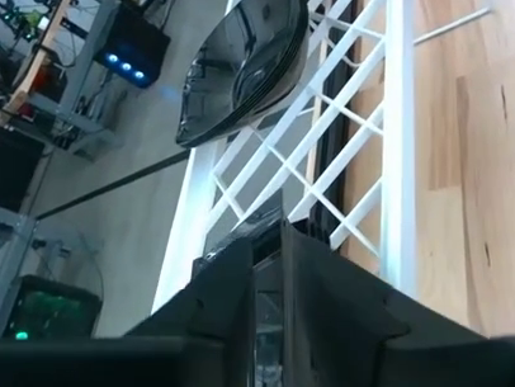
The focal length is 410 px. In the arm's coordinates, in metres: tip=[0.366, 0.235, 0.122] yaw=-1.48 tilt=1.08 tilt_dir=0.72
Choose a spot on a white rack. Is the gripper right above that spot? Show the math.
White rack: pixel (203, 207)
Where the gripper would land: (514, 322)
Gap right in the picture ≈ -0.105 m
Gap up in the picture ≈ 0.063 m
Picture right, in the arm's axes = (cos(yaw), sin(yaw)) = (cos(-1.48), sin(-1.48)) = (0.091, -0.996)
Picture up, in the arm's axes = (-sin(yaw), cos(yaw)) = (0.996, 0.091)
Move = gap right × picture right + gap up × picture up = -0.105 × (0.091, -0.996) + 0.063 × (0.996, 0.091) = (0.053, 0.110) m
New position = tip + move = (0.366, 0.235) + (0.053, 0.110) = (0.419, 0.345) m
Distance to move = √(0.053² + 0.110²) = 0.122 m
Lined up (within 0.02 m)? 0.122 ≥ 0.02, so no
